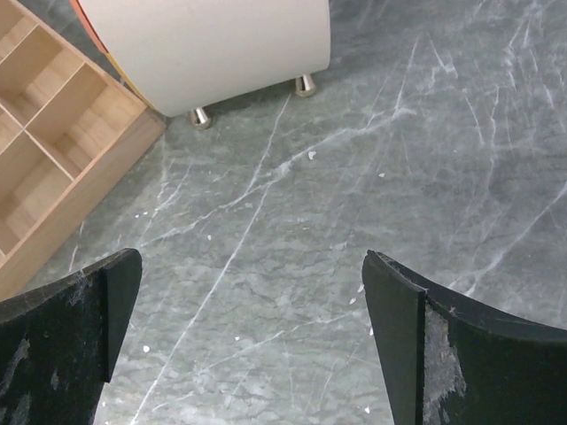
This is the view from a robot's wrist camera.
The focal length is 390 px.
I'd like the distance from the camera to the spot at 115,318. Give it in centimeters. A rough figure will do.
About 13 cm.
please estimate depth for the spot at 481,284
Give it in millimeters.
About 354 mm.
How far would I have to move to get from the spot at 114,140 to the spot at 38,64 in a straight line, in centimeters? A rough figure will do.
About 22 cm.
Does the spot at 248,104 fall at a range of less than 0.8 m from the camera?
Yes.
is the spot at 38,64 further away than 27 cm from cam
Yes.
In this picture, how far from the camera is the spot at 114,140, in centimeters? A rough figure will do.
About 41 cm.
